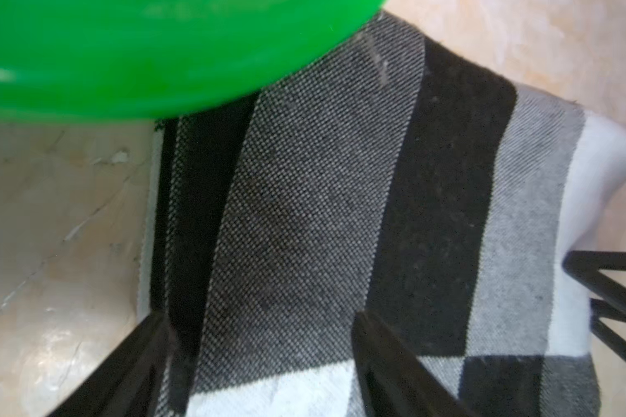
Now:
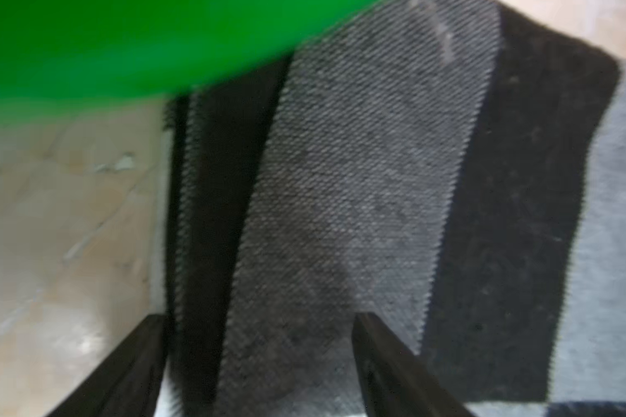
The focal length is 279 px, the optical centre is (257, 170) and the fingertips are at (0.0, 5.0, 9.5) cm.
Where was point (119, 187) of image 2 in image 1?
[114, 178]
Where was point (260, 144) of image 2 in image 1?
[237, 143]
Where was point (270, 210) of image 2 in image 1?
[245, 198]
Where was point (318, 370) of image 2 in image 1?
[283, 331]
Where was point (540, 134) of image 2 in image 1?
[457, 142]
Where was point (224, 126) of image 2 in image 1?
[207, 128]
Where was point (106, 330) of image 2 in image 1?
[100, 303]
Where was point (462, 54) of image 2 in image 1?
[396, 78]
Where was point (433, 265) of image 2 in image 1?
[375, 245]
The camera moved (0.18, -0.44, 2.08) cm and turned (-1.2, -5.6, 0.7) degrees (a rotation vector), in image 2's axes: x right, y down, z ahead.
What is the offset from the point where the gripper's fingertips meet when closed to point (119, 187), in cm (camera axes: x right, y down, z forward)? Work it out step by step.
Same point in image 1: (114, 178)
Lens distortion: small
Corrected for the turn = (114, 178) rotated by (1.2, 5.6, -0.7) degrees = (147, 173)
Parallax in x = 147 - 119 = 28 px
Pixels from centre = 147 - 257 = -110 px
Depth = (focal length * move right - pixels from centre * move ahead) / parallax = (279 * 0.18 - (-110) * 2.08) / 28 = (50.22 - (-228.8)) / 28 = 279.02 / 28 = 10.0 cm
Right of the camera = (x - centre x) * depth / focal length = (119 - 257) * 10.0 / 279 = -4.9 cm
Down from the camera = (y - centre y) * depth / focal length = (187 - 170) * 10.0 / 279 = 0.6 cm
From the fingertips = (right, down, depth) - fingertips = (-4.9, 0.6, 10.0) - (0.0, 5.0, 9.5) = (-4.9, -4.4, 0.5) cm
Would closing now pinch that exact spot? no
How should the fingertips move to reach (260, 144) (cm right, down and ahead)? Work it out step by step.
Same point in image 1: (237, 143)
Lens distortion: small
Corrected for the turn = (237, 143) rotated by (1.2, 5.6, -0.7) degrees = (264, 137)
Parallax in y = 137 - 144 = -7 px, too small to triangulate
Depth: about 9.4 cm
Right of the camera = (x - centre x) * depth / focal length = (260 - 257) * 9.4 / 279 = 0.1 cm
Down from the camera = (y - centre y) * depth / focal length = (144 - 170) * 9.4 / 279 = -0.9 cm
From the fingertips = (right, down, depth) - fingertips = (0.1, -0.9, 9.4) - (0.0, 5.0, 9.5) = (0.1, -5.9, -0.1) cm
Would closing now pinch that exact spot? no
